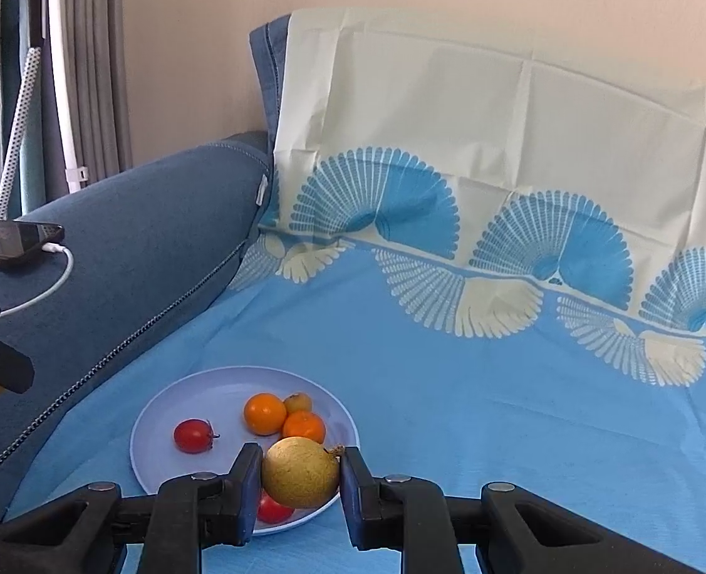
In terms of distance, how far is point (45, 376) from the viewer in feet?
1.09

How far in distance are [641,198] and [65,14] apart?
1.00 metres

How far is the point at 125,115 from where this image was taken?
3.202 feet

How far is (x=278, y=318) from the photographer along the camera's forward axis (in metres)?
0.56

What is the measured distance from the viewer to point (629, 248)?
2.094ft

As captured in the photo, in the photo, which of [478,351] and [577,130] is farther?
[577,130]

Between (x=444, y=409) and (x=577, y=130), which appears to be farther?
(x=577, y=130)

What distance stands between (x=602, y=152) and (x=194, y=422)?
65.8cm

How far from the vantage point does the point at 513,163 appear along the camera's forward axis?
655mm

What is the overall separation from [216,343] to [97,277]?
15.8 cm

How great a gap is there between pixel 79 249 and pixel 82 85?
0.64 meters

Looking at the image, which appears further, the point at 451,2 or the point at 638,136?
the point at 451,2

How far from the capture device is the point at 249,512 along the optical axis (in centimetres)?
9.4

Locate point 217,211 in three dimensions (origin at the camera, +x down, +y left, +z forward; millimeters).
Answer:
(-105, 181, 611)

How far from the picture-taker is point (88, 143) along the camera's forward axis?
871mm

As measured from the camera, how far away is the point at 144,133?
3.308 ft

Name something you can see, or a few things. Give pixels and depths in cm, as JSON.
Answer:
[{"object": "yellow pear-like fruit", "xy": [301, 470], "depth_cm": 11.8}, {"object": "white stand", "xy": [61, 73], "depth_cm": 66.9}]

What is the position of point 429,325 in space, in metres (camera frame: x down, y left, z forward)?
(0.046, -0.095, 0.579)
